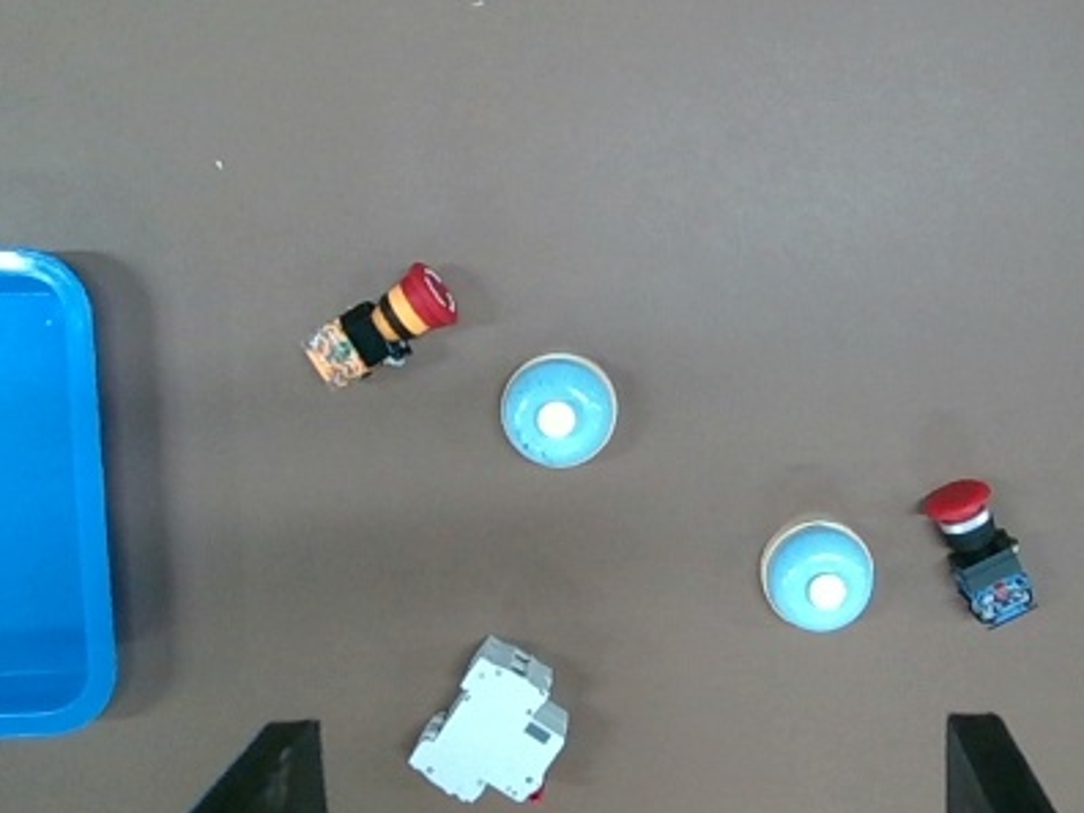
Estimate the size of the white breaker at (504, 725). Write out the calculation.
Actual span ≈ 8.4 cm
Edges: (456, 798), (544, 666)
Span in the image = √((544 − 456)² + (798 − 666)²) = 159 px
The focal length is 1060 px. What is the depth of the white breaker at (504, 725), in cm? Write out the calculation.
Distance = focal length × actual span ÷ span in the image = 1060 × 8.4 ÷ 159 = 56.0 cm
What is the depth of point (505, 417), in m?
0.572
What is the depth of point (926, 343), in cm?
60.6
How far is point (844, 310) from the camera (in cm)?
60.2
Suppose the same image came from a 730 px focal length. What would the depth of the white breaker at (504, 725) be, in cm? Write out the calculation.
Distance = focal length × actual span ÷ span in the image = 730 × 8.4 ÷ 159 = 38.6 cm
